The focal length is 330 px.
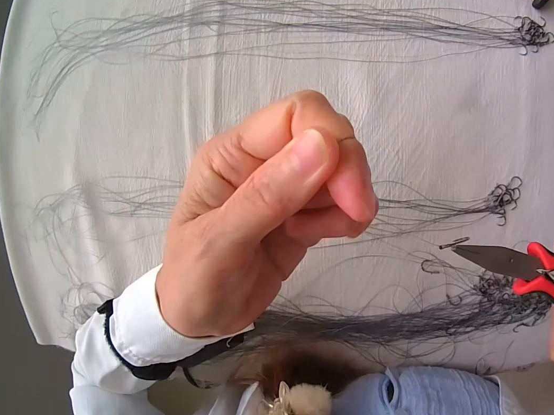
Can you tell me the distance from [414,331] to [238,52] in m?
0.254

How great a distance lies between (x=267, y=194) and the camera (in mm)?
92

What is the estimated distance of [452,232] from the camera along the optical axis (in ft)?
0.695

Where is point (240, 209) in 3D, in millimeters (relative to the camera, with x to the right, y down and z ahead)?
(-11, 0, 96)

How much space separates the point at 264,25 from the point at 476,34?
0.503 feet

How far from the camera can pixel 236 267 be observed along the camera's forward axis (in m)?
0.103

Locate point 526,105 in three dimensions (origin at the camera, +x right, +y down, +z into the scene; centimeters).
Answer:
(17.9, -8.0, 18.0)

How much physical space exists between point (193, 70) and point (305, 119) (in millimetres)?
167

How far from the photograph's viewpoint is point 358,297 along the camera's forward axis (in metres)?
0.237

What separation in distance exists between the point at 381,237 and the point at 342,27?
153mm

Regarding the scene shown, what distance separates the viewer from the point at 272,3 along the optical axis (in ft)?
0.668

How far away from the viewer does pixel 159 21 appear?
22.3 centimetres

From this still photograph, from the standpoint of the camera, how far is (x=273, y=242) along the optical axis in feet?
0.452

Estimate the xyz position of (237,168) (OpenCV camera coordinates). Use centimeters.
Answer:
(-1.3, -1.3, 10.7)

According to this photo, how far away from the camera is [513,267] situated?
11.2 centimetres

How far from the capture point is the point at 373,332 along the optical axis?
23.9 centimetres
